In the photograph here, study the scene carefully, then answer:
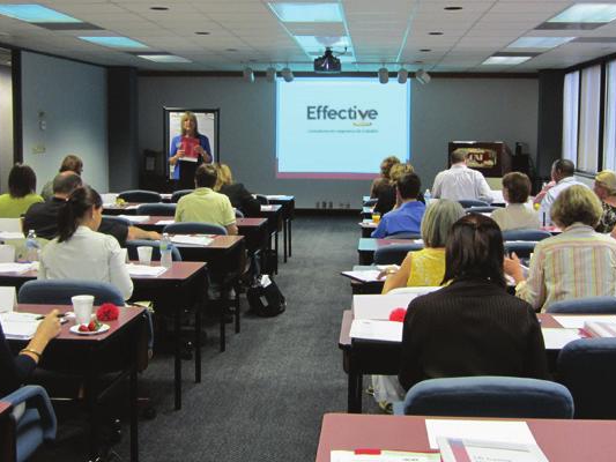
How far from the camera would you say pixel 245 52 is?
12.7 metres

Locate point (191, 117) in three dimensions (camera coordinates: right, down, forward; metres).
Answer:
(-1.90, -1.86, 13.95)

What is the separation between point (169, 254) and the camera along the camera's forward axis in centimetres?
527

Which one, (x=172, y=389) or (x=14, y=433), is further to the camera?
(x=172, y=389)

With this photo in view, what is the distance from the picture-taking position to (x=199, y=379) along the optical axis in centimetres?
552

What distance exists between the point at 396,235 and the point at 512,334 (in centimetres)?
366

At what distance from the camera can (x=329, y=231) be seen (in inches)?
561

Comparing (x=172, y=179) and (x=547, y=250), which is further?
(x=172, y=179)

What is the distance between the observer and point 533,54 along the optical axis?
12.7 metres

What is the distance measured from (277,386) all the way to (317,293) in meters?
3.20

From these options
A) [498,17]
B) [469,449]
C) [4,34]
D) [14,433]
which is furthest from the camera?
[4,34]

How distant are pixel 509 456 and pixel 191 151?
12.7 m

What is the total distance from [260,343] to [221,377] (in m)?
0.96

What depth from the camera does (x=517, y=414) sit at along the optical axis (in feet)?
7.88

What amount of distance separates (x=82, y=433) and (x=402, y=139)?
41.3ft

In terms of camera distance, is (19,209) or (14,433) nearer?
(14,433)

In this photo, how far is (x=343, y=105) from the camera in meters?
16.2

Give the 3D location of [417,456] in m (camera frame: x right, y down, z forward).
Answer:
(0.26, 0.54, 2.08)

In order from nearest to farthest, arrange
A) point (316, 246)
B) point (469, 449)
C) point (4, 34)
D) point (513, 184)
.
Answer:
1. point (469, 449)
2. point (513, 184)
3. point (4, 34)
4. point (316, 246)

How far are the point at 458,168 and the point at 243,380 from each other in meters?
5.24

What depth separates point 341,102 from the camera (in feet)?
53.3

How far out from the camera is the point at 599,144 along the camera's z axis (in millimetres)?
13514

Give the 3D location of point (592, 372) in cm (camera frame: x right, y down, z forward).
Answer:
(95, 47, 291)
